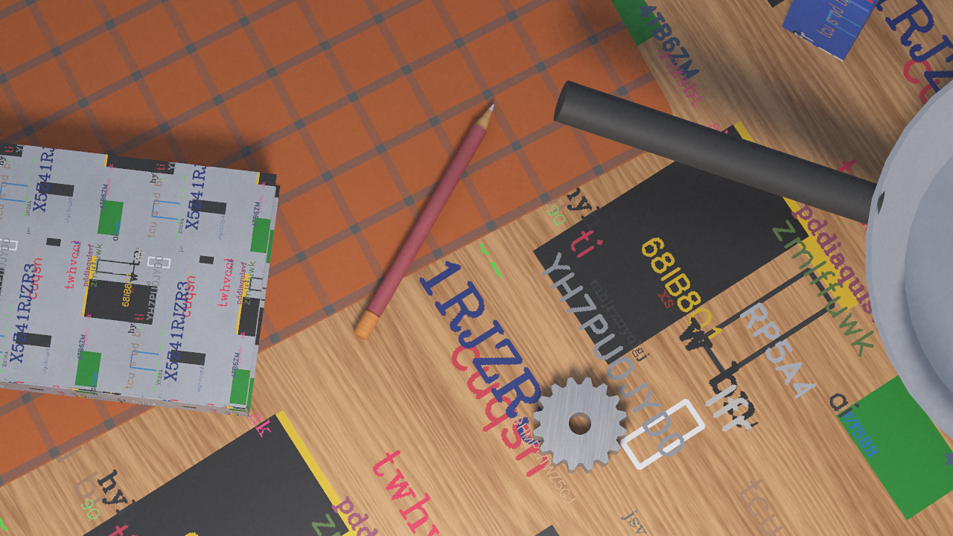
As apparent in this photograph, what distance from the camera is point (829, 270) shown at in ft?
4.483

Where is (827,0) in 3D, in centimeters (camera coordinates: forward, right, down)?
(131.6, 17.7, -13.5)

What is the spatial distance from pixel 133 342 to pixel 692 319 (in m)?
0.289

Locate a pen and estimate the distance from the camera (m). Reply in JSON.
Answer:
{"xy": [423, 226], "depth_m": 1.360}

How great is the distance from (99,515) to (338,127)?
23.8cm

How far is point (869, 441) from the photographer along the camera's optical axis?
4.427ft

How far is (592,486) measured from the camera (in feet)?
4.408

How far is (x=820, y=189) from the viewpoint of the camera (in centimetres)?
132.5

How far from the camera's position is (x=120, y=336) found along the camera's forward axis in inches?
52.29

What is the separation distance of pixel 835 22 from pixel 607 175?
143mm

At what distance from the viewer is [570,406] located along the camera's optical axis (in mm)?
1336

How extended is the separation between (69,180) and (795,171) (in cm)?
37.1

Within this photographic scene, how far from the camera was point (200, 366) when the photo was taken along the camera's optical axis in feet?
4.349

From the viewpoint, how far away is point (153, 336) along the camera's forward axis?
1328 mm

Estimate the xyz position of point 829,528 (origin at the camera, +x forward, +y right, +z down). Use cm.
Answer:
(134.0, 18.1, 13.4)
